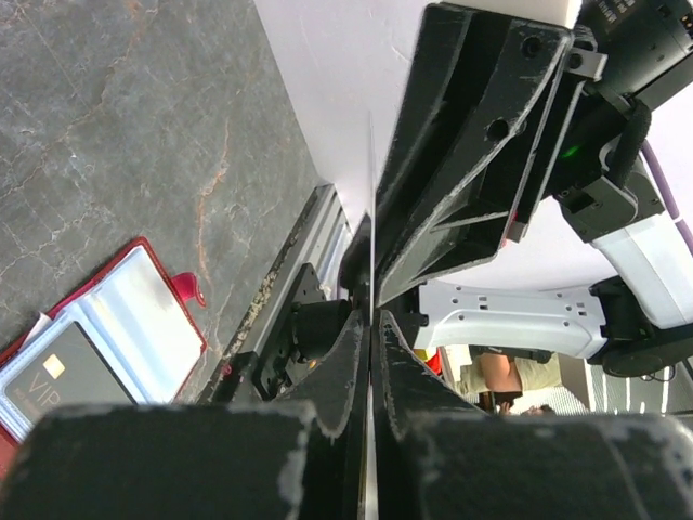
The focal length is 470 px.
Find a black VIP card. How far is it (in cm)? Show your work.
Pixel: (68, 378)
Edge pixels: (27, 418), (104, 361)
Span in pixels = sqrt((104 - 27)^2 + (418 - 361)^2) = 96 px
Real span: about 4.8 cm
Depth = focal length * real span / span in pixels = 470 * 4.8 / 96 = 23.5 cm
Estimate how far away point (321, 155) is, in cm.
71.8
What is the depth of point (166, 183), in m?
0.369
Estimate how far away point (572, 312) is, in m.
0.478
